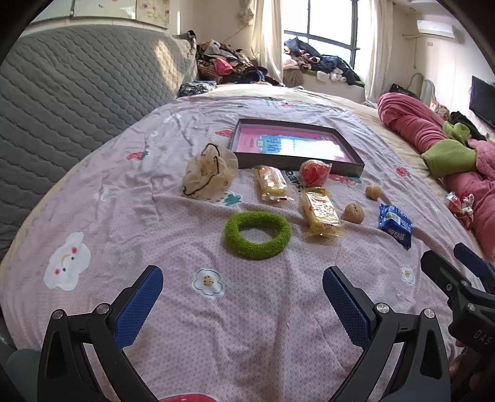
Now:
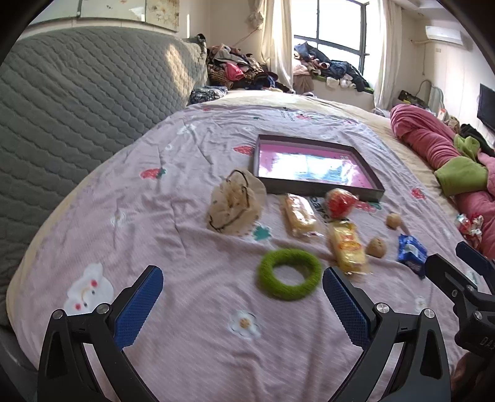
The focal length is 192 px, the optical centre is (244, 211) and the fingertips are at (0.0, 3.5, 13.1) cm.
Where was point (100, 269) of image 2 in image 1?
[80, 237]
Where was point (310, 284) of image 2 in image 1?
[277, 242]
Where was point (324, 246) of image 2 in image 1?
[296, 211]
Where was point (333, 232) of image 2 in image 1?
[305, 198]
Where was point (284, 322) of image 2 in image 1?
[249, 282]
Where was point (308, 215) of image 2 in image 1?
[280, 182]
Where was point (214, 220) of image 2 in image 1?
[187, 188]
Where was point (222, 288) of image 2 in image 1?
[188, 247]
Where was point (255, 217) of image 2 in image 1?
[224, 183]
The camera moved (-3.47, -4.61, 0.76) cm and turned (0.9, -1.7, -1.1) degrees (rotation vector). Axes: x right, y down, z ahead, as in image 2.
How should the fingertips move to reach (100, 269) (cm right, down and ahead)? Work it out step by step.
Match in image 1: (80, 237)
Lens distortion: too large to triangulate
Depth ≈ 21.0 cm
Right of the camera ≈ -21.0 cm
Down from the camera ≈ 8.4 cm
From the fingertips = (right, down, depth) - fingertips = (-21.0, 8.4, 21.0) - (0.0, 3.5, 13.1) = (-21.0, 4.9, 7.9) cm
Between the fingers? no
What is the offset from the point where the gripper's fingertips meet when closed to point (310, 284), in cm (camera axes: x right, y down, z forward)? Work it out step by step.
Match in image 1: (277, 242)
Lens distortion: too large to triangulate
Depth ≈ 20.7 cm
Right of the camera ≈ 7.9 cm
Down from the camera ≈ 8.7 cm
From the fingertips = (right, down, depth) - fingertips = (7.9, 8.7, 20.7) - (0.0, 3.5, 13.1) = (7.9, 5.2, 7.6) cm
Between the fingers? no
